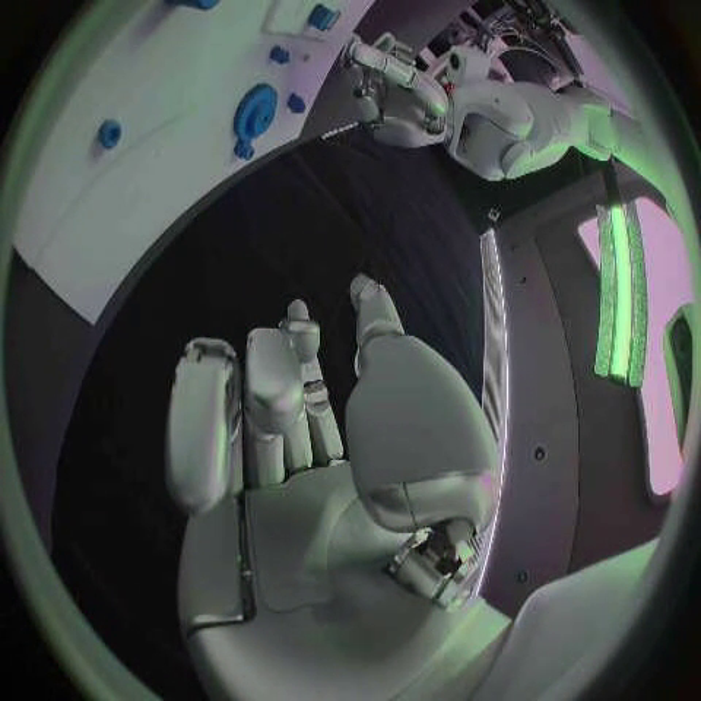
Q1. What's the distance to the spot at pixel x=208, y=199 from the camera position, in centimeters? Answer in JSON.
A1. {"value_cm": 18.7}

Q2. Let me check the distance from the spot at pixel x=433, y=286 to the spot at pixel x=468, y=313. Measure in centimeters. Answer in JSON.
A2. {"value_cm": 67.1}

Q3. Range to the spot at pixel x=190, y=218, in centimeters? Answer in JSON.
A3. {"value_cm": 17.7}

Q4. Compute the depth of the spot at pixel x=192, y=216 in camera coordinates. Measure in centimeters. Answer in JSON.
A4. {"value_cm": 17.8}

